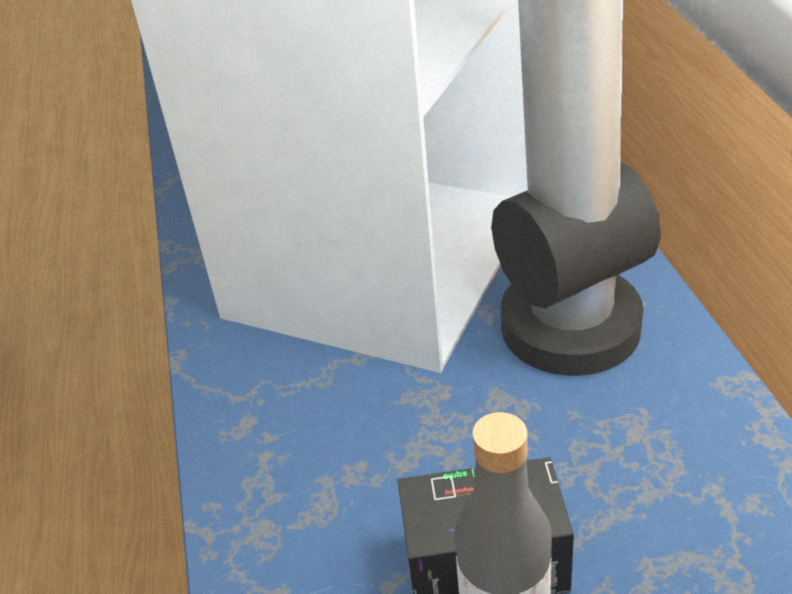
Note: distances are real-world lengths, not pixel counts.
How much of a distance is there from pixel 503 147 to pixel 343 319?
0.969 feet

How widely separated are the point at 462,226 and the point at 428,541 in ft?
1.54

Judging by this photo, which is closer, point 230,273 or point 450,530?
point 450,530

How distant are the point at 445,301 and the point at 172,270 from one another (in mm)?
314

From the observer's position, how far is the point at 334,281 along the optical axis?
0.88m

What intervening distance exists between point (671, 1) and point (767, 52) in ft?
0.29

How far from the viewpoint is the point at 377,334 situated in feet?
2.96

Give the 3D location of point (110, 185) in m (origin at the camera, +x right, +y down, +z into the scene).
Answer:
(-0.893, -0.350, 2.979)

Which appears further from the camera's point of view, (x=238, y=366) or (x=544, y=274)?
(x=238, y=366)

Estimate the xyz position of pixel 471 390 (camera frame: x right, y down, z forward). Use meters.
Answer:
(0.070, 0.086, 0.877)

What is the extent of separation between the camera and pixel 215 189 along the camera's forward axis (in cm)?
86.7

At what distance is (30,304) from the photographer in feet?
8.38

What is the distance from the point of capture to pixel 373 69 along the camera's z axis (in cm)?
71.2

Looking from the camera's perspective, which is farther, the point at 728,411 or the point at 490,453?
the point at 728,411

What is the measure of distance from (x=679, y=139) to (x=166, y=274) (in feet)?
2.48

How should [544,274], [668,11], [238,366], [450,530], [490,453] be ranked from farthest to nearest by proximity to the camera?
[668,11]
[238,366]
[544,274]
[450,530]
[490,453]

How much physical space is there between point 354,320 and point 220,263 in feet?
0.48

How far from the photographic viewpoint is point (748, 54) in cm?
49.4

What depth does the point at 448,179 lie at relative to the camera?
1119 millimetres

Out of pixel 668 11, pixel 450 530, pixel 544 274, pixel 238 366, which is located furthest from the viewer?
pixel 668 11

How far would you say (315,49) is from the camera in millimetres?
722

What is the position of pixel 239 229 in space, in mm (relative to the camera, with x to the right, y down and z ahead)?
(-146, -63, 888)

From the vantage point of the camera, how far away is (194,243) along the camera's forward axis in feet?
3.59
